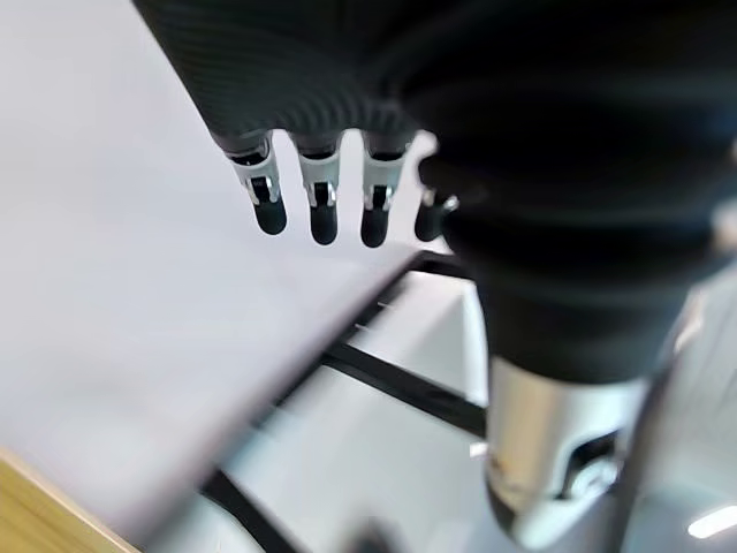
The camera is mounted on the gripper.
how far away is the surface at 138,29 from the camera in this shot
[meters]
0.190
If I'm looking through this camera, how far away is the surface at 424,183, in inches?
2.6
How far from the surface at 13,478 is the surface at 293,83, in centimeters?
21.8
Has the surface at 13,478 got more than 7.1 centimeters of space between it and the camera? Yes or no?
yes
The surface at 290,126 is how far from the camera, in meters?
0.070
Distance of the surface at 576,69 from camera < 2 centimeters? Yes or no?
no
